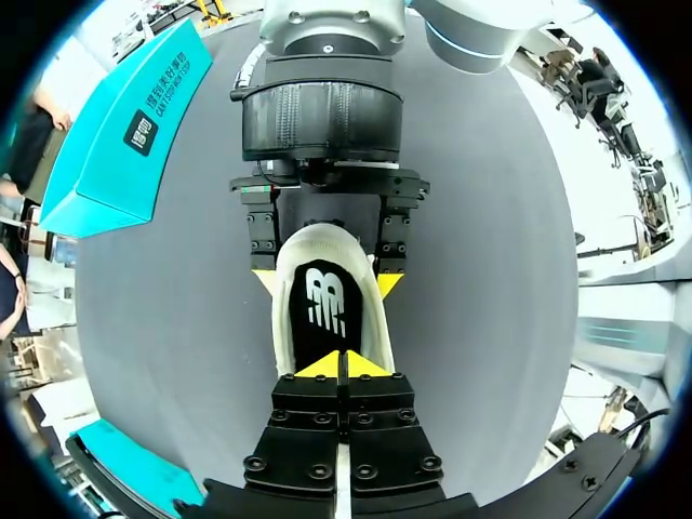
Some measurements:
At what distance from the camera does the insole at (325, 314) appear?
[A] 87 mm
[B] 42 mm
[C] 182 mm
C
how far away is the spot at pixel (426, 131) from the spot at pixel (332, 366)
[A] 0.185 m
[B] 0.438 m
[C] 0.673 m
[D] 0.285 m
D
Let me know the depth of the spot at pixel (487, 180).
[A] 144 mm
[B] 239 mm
B
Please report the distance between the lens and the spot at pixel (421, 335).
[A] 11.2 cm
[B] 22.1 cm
B
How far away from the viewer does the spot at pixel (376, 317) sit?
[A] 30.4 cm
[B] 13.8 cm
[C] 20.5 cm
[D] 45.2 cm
B
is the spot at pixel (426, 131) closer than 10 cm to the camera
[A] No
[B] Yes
A
